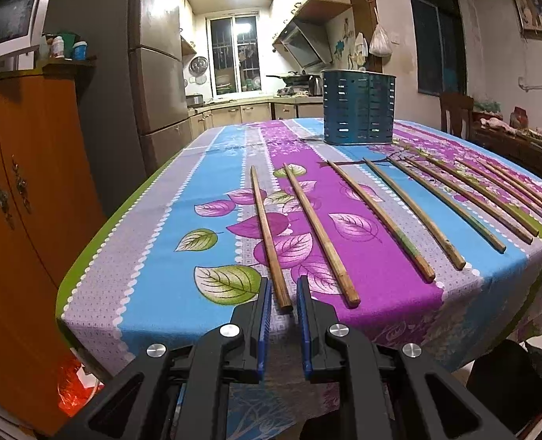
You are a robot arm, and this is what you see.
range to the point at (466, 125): 151.8 cm
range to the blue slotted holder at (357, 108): 37.9 cm
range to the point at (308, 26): 184.5 cm
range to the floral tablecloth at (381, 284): 12.8 cm
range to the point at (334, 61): 198.2 cm
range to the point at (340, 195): 23.5 cm
